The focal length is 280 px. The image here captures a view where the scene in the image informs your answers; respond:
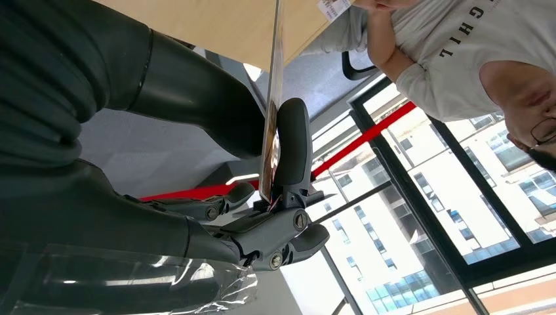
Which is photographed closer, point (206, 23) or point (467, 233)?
point (206, 23)

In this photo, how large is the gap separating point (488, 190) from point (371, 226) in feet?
4.53

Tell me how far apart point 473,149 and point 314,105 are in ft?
6.11

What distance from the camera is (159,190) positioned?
10.488 ft

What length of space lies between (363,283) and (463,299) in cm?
113.8

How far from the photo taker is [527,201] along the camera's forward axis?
283.8cm

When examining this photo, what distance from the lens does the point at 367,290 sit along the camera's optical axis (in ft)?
12.31

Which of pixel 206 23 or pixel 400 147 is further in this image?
pixel 400 147

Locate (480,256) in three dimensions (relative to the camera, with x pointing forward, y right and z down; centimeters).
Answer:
(300.4, 217.8, 102.2)

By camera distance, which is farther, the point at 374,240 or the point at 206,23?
the point at 374,240

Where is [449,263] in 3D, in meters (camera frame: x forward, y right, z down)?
(3.094, 1.900, 1.131)

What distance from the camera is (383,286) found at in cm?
365.5

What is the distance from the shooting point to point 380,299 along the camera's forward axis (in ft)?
12.04

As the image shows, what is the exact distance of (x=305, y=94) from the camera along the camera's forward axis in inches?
113.19

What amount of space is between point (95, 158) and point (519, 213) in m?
3.92

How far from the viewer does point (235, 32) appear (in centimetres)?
50.0

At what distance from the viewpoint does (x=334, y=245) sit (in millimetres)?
4013

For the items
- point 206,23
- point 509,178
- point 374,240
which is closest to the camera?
point 206,23

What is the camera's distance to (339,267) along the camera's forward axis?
3.95 metres

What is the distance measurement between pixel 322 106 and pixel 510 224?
2.34 m

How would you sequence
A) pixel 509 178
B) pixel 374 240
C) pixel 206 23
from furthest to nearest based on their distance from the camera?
pixel 374 240 → pixel 509 178 → pixel 206 23

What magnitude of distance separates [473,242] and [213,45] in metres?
3.60

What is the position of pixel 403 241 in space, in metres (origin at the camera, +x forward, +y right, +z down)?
(3.537, 1.585, 1.006)
